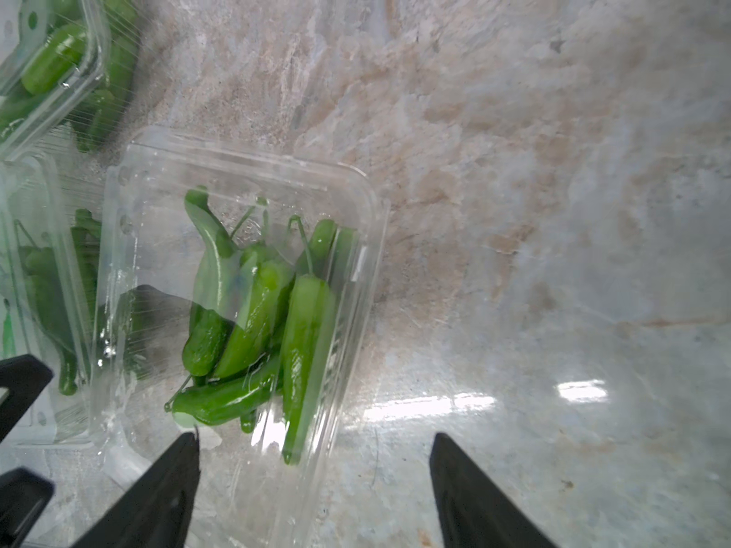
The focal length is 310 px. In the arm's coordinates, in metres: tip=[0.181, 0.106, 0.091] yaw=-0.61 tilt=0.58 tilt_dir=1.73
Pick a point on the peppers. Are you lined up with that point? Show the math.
Peppers: at (261, 313)
Where the gripper would land: (384, 363)
Offset right in the picture ≈ -0.059 m
Offset up in the picture ≈ 0.027 m
Picture right, in the arm's axes = (cos(yaw), sin(yaw)) = (cos(-0.61), sin(-0.61)) = (0.820, -0.573)
Picture up, in the arm's axes = (-sin(yaw), cos(yaw)) = (0.573, 0.820)
Move = offset right × picture right + offset up × picture up = -0.059 × (0.820, -0.573) + 0.027 × (0.573, 0.820) = (-0.033, 0.056) m
New position = tip + move = (0.181, 0.106) + (-0.033, 0.056) = (0.148, 0.162) m
Length of the move = √((-0.033)² + 0.056²) = 0.065 m
Lined up (within 0.02 m)? 0.065 ≥ 0.02, so no
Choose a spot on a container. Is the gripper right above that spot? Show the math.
Container: at (242, 161)
Where the gripper would land: (384, 363)
Offset right in the picture ≈ -0.093 m
Offset up in the picture ≈ 0.112 m
Picture right, in the arm's axes = (cos(yaw), sin(yaw)) = (cos(-0.61), sin(-0.61)) = (0.820, -0.573)
Picture up, in the arm's axes = (-sin(yaw), cos(yaw)) = (0.573, 0.820)
Move = offset right × picture right + offset up × picture up = -0.093 × (0.820, -0.573) + 0.112 × (0.573, 0.820) = (-0.012, 0.145) m
New position = tip + move = (0.181, 0.106) + (-0.012, 0.145) = (0.169, 0.251) m
Length of the move = √((-0.012)² + 0.145²) = 0.145 m
Lined up (within 0.02 m)? 0.145 ≥ 0.02, so no
